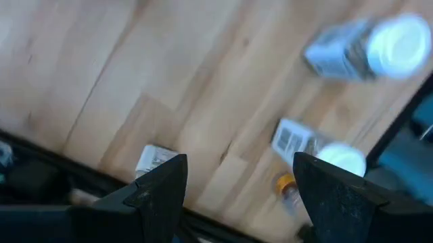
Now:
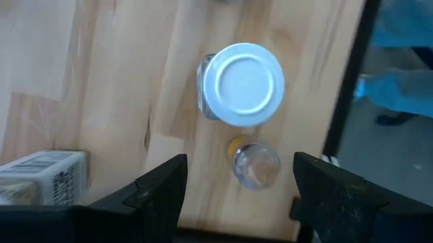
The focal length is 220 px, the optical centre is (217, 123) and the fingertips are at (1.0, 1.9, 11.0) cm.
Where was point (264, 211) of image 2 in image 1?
[282, 227]
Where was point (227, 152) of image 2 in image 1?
[277, 181]
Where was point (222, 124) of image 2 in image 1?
[281, 160]
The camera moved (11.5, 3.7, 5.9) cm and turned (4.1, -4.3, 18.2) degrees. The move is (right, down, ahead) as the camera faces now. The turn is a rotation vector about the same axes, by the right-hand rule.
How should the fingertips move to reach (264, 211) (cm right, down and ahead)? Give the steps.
Same point in image 1: (282, 227)
Lens distortion: small
Corrected for the turn = (282, 227) rotated by (-4.1, 4.3, -18.2) degrees = (337, 220)
Parallax in x = 337 − 264 = 73 px
Pixels from centre = 337 − 217 = 120 px
Depth = (focal length × move right − pixels from centre × move ahead) / parallax = (220 × 11.5 − 120 × 5.9) / 73 = (2530 − 708) / 73 = 1822 / 73 = 25.0 cm
Right of the camera ≈ 5.4 cm
Down from the camera ≈ 10.1 cm
Offset = (right, down, depth) − fingertips = (5.4, 10.1, 25.0) − (1.0, 1.9, 11.0) = (4.4, 8.2, 14.0) cm
Between the fingers? no
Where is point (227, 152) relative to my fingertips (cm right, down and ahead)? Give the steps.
Same point in image 1: (277, 181)
Lens distortion: small
Corrected for the turn = (277, 181) rotated by (-4.1, 4.3, -18.2) degrees = (315, 174)
Parallax in x = 315 − 227 = 88 px
Pixels from centre = 315 − 217 = 98 px
Depth = (focal length × move right − pixels from centre × move ahead) / parallax = (220 × 11.5 − 98 × 5.9) / 88 = (2530 − 578.2) / 88 = 1951.8 / 88 = 22.2 cm
Right of the camera = (x − centre x) × depth / focal length = (227 − 217) × 22.2 / 220 = 1.0 cm
Down from the camera = (y − centre y) × depth / focal length = (152 − 123) × 22.2 / 220 = 2.9 cm
Offset = (right, down, depth) − fingertips = (1.0, 2.9, 22.2) − (1.0, 1.9, 11.0) = (0.0, 1.0, 11.2) cm
Between the fingers? no
